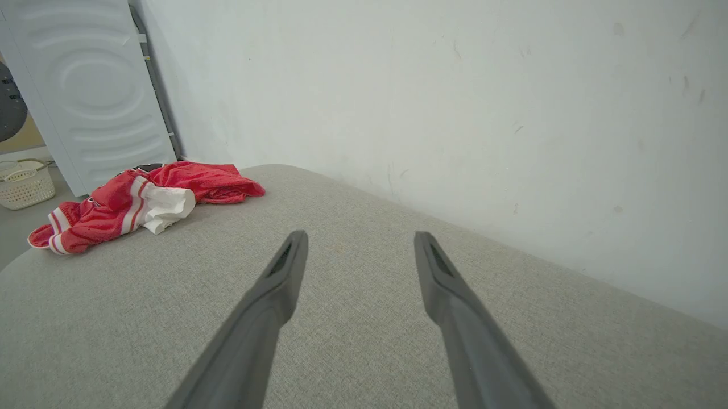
Can you estimate how far the surface at (406, 380) is from the garment located at (137, 205)?
[1] 1.78 m
[2] 0.40 m
[3] 3.76 m
[4] 0.84 m
2
Q: distance between the surface at (630, 112) and the surface at (260, 195)?
[1] 0.95 m
[2] 0.52 m
2
Can you tell how far the garment located at (137, 205) is from the camera?
[1] 0.21 m
[2] 0.38 m
2
distance from camera to the surface at (260, 195)?
[1] 0.46 m
[2] 0.31 m
1
Please compute the straight-line distance between the surface at (594, 46) and the surface at (144, 309).
[1] 1.08 m
[2] 0.56 m
2
What is the depth value of the surface at (630, 112)?
[1] 0.62 m
[2] 0.32 m
2
Please tell me the depth of the surface at (406, 380) as seen from the camera.
[1] 0.19 m
[2] 0.35 m
1
